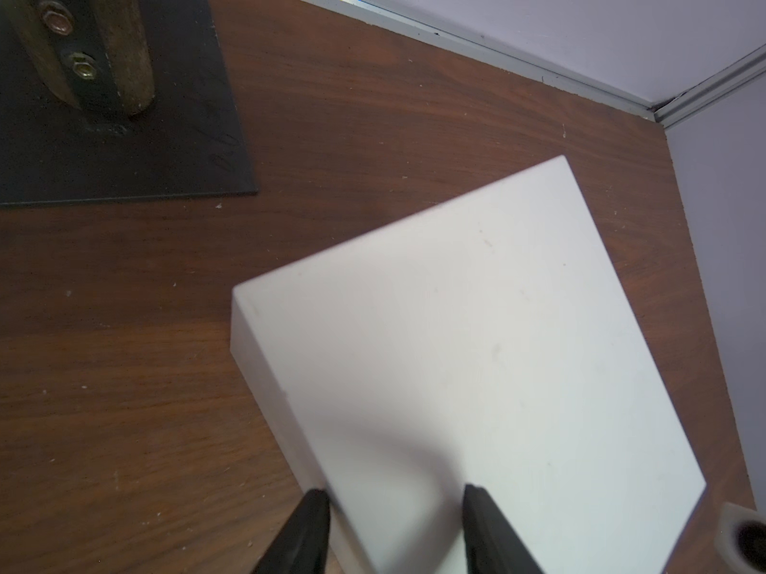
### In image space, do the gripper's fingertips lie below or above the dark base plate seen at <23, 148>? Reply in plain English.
In the photo, the gripper's fingertips are below the dark base plate seen at <23, 148>.

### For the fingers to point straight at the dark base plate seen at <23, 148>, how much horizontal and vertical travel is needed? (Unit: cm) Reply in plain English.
About 19.7 cm to the left and 8.1 cm up.

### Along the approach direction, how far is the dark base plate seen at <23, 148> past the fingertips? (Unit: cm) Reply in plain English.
Roughly 12.8 cm.

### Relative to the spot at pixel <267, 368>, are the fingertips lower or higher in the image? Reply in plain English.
In the image, the fingertips appear lower than the spot at pixel <267, 368>.

